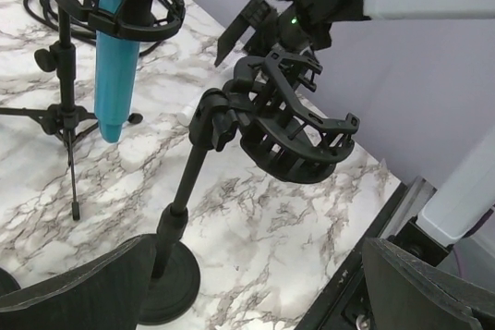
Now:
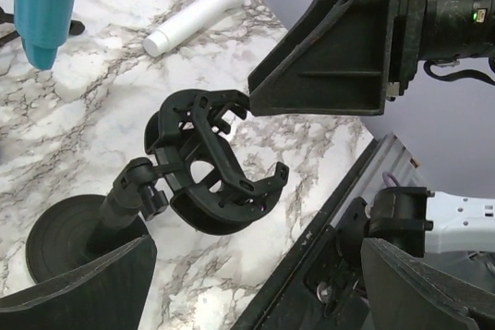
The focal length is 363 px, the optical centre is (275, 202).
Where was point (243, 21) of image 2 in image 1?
hidden
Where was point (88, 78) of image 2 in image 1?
[145, 153]
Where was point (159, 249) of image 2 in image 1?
[204, 285]
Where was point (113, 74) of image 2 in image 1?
[164, 149]
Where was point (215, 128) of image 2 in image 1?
moved
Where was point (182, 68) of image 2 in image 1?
hidden
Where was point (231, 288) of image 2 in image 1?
[271, 321]
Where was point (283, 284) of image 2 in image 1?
[321, 317]
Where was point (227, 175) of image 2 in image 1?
moved
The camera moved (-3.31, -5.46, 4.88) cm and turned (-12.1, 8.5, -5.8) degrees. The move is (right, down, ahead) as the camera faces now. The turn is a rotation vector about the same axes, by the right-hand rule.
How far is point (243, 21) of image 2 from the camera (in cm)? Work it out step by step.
Same point in image 1: hidden, so can't triangulate
Depth by eye ≈ 60.6 cm
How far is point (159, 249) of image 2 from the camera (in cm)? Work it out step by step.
Same point in image 1: (204, 285)
Lens distortion: small
Without the rotation = (204, 285) rotated by (12.1, -8.5, 5.8) degrees = (144, 198)
Shift in y = 198 − 249 = -51 px
Pixels from centre = 198 − 202 = -4 px
Depth = (focal length × move down − pixels from centre × move ahead) / shift = (363 × (-5.46) − (-4) × 4.88) / (-51) = (-1981.98 − (-19.52)) / (-51) = -1962.46 / (-51) = 38.5 cm
